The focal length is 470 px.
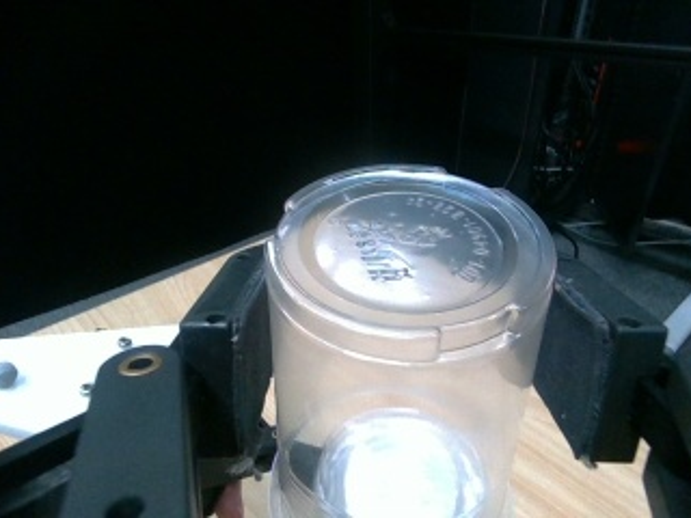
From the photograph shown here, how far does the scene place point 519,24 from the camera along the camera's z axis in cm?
118.2

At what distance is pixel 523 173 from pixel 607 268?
50.3cm

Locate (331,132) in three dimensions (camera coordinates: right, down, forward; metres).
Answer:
(-0.042, -0.387, 1.440)

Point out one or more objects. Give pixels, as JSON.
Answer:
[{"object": "top cup", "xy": [413, 324]}]

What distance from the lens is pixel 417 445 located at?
7.3cm

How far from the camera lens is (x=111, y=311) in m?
0.503

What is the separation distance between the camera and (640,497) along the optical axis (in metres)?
0.314

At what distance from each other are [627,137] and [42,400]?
209.8 cm

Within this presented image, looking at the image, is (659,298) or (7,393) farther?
(659,298)

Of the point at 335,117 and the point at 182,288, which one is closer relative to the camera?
the point at 182,288

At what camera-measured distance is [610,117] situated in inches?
71.38

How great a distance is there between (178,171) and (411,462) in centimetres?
114.7

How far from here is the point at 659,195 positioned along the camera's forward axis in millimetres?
1861

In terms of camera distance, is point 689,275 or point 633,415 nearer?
point 633,415

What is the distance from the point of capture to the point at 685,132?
171.4 centimetres

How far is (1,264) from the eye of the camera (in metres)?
0.920

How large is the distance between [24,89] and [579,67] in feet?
5.975

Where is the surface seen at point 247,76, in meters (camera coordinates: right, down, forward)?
(-0.243, -0.452, 1.162)
